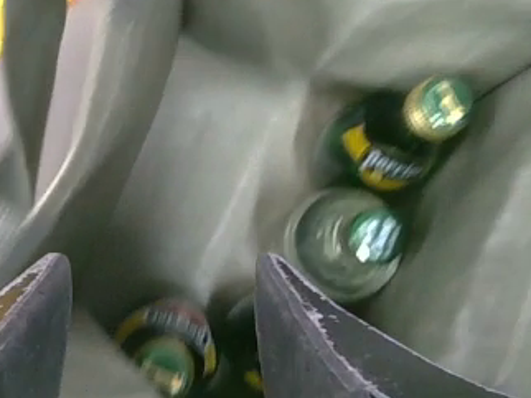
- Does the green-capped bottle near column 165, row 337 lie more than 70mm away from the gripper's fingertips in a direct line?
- yes
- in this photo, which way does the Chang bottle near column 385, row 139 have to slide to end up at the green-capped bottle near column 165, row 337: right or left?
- left
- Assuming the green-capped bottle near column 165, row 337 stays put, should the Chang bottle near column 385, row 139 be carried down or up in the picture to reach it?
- down
